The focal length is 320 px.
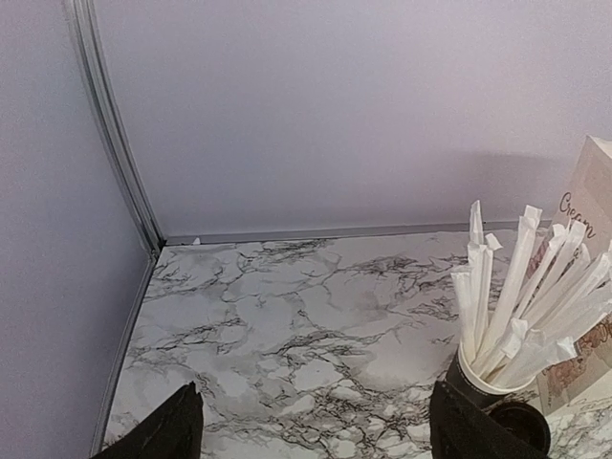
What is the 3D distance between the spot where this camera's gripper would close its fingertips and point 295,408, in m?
0.28

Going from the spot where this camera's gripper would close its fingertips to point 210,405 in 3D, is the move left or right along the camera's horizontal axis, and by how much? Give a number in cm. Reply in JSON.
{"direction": "left", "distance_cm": 12.2}

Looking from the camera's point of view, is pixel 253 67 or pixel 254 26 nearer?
pixel 254 26

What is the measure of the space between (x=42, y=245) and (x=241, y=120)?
325mm

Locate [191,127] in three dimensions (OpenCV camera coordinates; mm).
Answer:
(-184, -165, 452)

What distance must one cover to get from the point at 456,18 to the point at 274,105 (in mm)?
293

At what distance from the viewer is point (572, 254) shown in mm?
225

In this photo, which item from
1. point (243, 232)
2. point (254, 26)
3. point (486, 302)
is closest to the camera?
point (486, 302)

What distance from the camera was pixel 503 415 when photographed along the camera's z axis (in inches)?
11.30

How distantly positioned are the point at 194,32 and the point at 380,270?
17.37 inches

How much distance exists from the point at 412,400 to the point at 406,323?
0.11m

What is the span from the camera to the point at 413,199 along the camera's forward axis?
0.55 meters

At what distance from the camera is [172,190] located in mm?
523

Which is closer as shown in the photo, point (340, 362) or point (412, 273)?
point (340, 362)

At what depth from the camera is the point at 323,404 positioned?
336mm

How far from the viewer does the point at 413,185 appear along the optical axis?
1.734ft

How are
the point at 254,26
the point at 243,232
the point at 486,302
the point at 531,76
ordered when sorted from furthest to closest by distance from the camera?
the point at 243,232, the point at 531,76, the point at 254,26, the point at 486,302

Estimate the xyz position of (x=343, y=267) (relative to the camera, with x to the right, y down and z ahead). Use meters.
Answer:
(0.049, 0.049, 0.495)

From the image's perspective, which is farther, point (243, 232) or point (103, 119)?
point (243, 232)

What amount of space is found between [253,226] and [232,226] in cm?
3.9

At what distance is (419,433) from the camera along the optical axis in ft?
0.98

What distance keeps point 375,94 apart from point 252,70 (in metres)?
0.18

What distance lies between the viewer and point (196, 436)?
0.09m

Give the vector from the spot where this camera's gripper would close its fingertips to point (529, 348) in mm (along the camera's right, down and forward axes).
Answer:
(138, 19, 73)

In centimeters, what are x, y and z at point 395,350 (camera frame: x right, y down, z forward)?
(10.6, 14.5, 38.4)

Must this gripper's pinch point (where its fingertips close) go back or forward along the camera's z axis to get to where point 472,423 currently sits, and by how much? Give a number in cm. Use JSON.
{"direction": "back", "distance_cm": 2.9}

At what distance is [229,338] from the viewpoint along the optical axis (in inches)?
16.01
